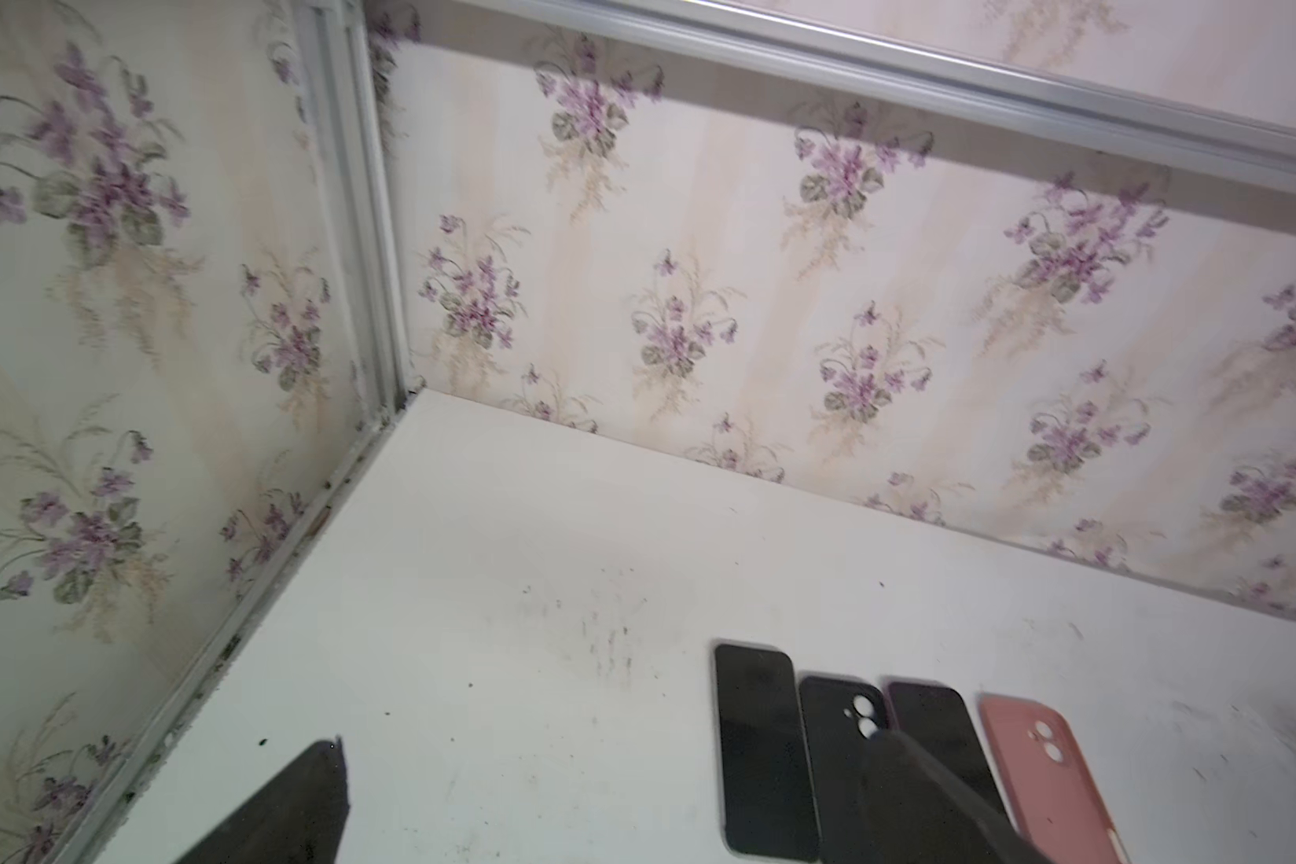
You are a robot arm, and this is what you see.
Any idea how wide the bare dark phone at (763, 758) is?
about 6.9 centimeters

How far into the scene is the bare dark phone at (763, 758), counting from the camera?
about 41.1 centimeters

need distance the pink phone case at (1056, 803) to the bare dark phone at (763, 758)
about 24.7 centimeters

